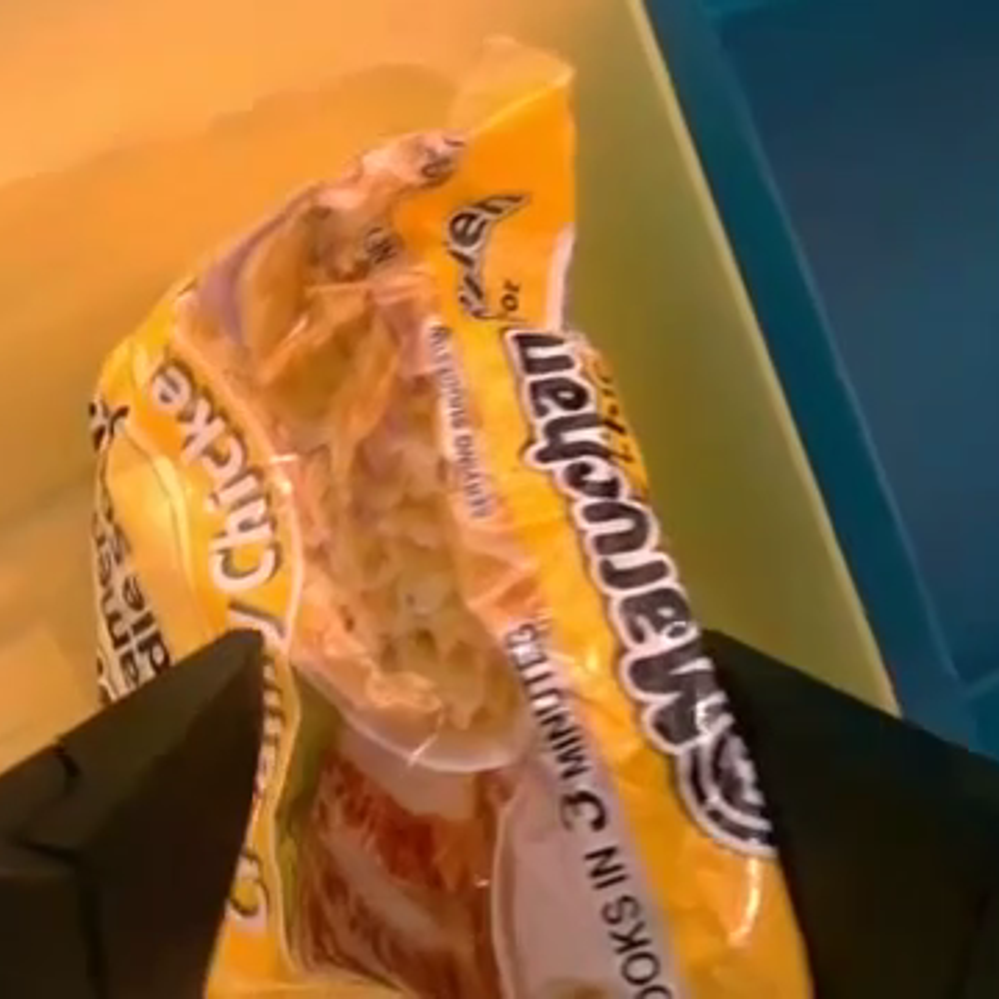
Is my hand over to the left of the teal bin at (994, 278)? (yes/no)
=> Yes.
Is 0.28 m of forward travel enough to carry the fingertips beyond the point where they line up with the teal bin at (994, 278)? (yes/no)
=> Yes.
